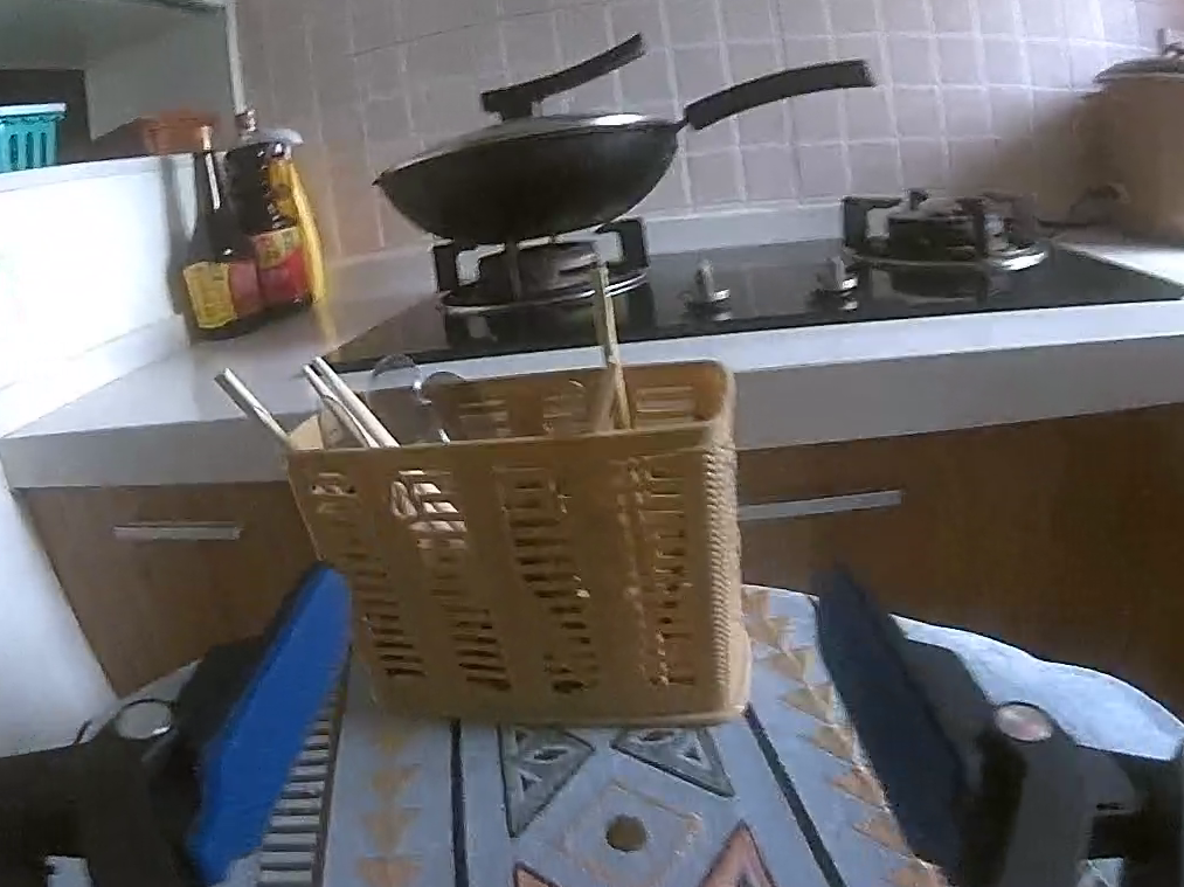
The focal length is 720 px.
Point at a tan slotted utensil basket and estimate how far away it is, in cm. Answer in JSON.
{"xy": [547, 565], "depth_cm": 27.4}
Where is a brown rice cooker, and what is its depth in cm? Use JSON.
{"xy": [1158, 149], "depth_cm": 65.7}
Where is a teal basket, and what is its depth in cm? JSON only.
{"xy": [15, 138], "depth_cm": 63.0}
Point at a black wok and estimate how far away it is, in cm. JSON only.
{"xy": [528, 174], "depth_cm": 58.8}
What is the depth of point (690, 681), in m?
0.288
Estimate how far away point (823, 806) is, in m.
0.235
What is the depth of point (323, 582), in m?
0.106
